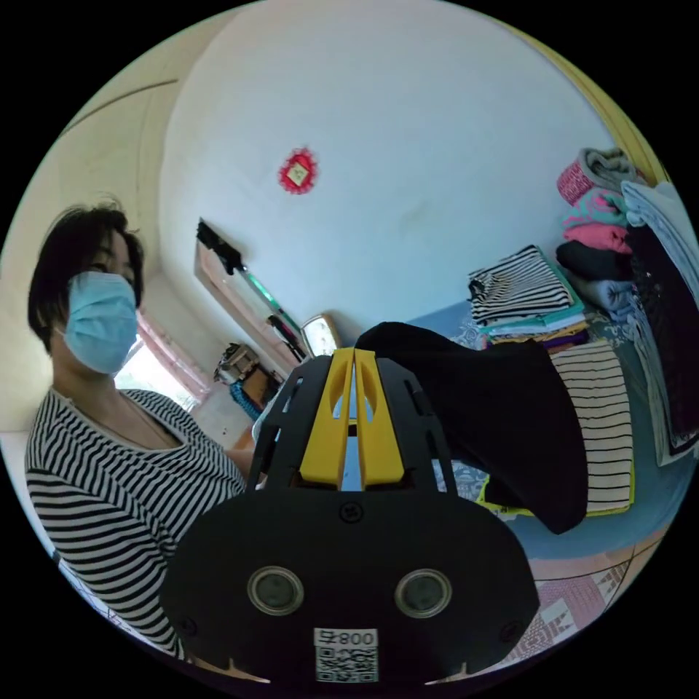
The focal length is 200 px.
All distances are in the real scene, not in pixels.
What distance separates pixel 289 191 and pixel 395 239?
31.56 inches

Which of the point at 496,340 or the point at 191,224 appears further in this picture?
the point at 191,224

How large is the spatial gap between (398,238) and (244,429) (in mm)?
4307

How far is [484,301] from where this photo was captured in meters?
0.607

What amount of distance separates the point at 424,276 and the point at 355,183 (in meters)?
0.680

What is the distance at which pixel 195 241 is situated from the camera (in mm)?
1826

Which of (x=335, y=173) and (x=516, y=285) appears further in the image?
(x=335, y=173)

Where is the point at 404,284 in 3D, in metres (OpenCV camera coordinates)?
(0.337, -0.458, 1.247)

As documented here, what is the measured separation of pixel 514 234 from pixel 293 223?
1394mm

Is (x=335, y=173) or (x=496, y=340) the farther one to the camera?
(x=335, y=173)

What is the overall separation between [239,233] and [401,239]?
146.7cm

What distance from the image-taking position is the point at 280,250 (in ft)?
4.864

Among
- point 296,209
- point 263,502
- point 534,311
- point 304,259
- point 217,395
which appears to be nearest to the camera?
point 263,502

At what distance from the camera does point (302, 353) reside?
224.7cm

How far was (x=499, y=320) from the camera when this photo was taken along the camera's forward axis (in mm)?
546

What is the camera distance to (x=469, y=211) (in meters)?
0.774

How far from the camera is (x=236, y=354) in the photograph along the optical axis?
9.811ft

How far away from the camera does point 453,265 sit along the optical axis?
3.328 ft

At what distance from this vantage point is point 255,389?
325.6 centimetres

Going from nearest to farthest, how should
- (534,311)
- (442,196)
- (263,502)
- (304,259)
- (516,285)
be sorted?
1. (263,502)
2. (534,311)
3. (516,285)
4. (442,196)
5. (304,259)

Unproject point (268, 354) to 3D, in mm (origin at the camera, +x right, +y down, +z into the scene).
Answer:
(-1308, -10, 3035)

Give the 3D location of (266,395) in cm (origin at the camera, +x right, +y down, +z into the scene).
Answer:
(-146.5, 68.7, 329.5)

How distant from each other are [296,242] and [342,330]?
85.0cm
